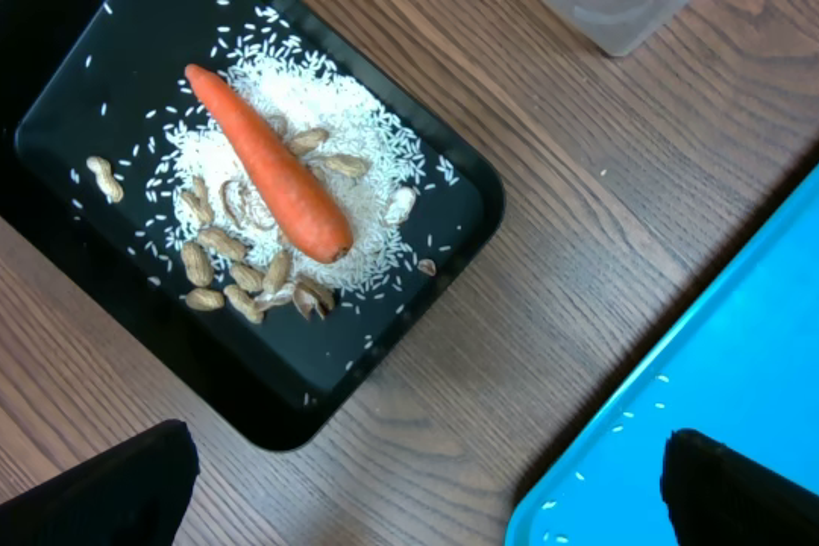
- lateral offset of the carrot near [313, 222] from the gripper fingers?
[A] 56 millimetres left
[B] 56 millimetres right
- A
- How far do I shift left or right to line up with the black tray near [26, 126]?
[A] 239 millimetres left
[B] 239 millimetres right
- A
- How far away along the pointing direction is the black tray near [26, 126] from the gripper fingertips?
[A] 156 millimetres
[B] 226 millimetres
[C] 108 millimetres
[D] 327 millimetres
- B
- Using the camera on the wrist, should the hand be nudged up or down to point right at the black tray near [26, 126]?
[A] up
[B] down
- A
